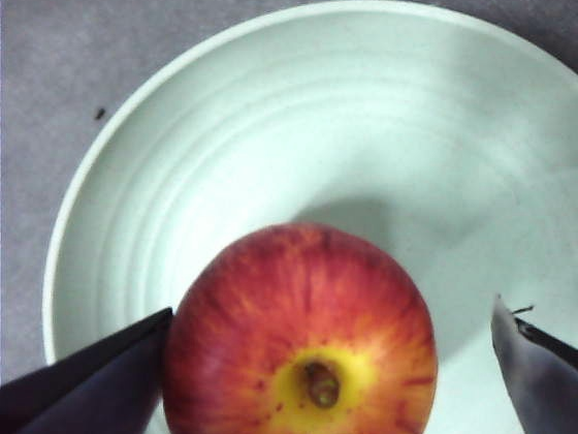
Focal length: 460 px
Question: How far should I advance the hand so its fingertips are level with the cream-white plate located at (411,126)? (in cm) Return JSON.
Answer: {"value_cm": 5.0}

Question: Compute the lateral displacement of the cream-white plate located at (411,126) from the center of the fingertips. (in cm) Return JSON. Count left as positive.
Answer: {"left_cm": -2.6}

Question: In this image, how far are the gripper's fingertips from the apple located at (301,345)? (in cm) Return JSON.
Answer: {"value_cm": 3.7}

